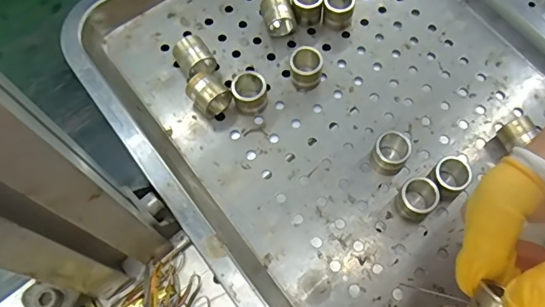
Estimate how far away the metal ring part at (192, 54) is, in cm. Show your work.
Opposite edges: (186, 35), (211, 73)
Physical span ~ 2.8 cm
Apparent span = sqrt((211 - 186)**2 + (73 - 35)**2) = 45 px
Focal length ~ 460 px
Depth = focal length * physical span / apparent span = 460 * 2.8 / 45 = 28.6 cm
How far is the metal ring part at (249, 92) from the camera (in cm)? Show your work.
Opposite edges: (249, 70), (249, 114)
Physical span ~ 2.6 cm
Apparent span = 114 - 70 = 44 px
Depth = focal length * physical span / apparent span = 460 * 2.6 / 44 = 27.2 cm
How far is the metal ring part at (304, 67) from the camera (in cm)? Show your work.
Opposite edges: (306, 45), (306, 89)
Physical span ~ 2.7 cm
Apparent span = 89 - 45 = 44 px
Depth = focal length * physical span / apparent span = 460 * 2.7 / 44 = 28.2 cm
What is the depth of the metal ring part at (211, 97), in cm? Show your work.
Opposite edges: (193, 76), (223, 111)
Physical span ~ 2.8 cm
Apparent span = sqrt((223 - 193)**2 + (111 - 76)**2) = 46 px
Depth = focal length * physical span / apparent span = 460 * 2.8 / 46 = 28.0 cm
